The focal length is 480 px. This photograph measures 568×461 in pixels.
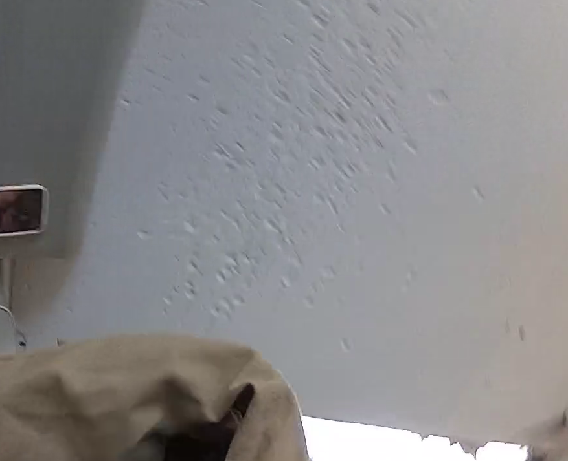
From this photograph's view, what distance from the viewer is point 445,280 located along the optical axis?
105.2 cm

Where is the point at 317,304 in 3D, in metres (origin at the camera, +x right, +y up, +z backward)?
(0.073, -0.158, -1.031)

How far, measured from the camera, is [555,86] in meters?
0.922

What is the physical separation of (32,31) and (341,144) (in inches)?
22.98

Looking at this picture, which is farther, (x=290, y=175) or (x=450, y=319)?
(x=450, y=319)

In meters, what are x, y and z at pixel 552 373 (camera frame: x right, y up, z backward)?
(0.807, -0.381, -1.225)

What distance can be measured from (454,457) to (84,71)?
61.76 inches

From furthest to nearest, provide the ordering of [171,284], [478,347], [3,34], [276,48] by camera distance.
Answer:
[478,347], [171,284], [276,48], [3,34]

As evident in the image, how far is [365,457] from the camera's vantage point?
1386mm

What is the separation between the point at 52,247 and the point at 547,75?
3.450ft

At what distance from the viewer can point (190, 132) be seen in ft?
2.843

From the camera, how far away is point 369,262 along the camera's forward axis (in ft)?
3.325

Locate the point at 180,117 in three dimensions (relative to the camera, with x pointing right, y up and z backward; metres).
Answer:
(-0.184, 0.211, -0.855)

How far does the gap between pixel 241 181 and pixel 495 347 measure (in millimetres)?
776

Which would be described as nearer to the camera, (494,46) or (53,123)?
(53,123)

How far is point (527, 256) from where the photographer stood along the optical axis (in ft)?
3.486

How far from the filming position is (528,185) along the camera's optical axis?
997mm

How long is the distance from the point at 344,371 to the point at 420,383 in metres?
0.220

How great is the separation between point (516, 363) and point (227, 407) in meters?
1.304

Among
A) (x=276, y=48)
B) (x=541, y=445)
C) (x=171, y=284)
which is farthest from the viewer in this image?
(x=541, y=445)

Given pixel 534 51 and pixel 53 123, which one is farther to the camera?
pixel 534 51

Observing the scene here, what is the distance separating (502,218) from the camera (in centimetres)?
101.6

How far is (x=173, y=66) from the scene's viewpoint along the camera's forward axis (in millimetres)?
820
